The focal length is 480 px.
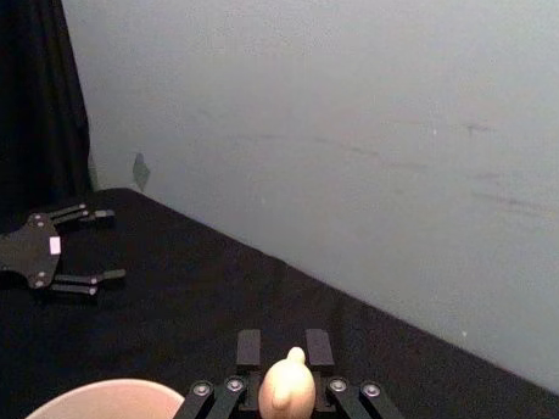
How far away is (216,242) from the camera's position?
27.52 inches

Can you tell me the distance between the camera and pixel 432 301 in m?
0.50

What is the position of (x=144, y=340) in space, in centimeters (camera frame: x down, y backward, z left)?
(13.8, -50.4, 14.3)

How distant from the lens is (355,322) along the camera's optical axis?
521 millimetres

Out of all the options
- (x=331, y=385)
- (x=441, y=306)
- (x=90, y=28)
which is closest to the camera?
(x=331, y=385)

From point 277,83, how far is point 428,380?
1.159 ft

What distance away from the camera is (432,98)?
0.43 meters

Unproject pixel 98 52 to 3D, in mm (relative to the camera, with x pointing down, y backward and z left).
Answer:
(-289, -859, 334)

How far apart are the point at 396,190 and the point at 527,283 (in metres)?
0.14

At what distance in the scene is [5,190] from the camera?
943 millimetres

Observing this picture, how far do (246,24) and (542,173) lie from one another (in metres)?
0.36

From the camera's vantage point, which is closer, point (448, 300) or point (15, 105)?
point (448, 300)

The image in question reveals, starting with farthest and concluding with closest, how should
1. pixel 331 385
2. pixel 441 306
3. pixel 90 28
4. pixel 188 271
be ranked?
pixel 90 28, pixel 188 271, pixel 441 306, pixel 331 385

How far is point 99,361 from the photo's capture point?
0.47 metres

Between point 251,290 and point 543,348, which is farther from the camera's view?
point 251,290

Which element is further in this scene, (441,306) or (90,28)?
(90,28)

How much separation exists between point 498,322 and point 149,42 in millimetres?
610

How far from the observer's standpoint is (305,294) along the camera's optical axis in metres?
0.57

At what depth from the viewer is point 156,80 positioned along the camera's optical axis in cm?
74.5

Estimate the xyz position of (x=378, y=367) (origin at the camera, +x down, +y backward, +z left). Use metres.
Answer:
(0.148, -0.458, -0.092)

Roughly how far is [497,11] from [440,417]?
32.8 centimetres

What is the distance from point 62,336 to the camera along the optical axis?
1.669 feet

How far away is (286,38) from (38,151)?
67.7 centimetres
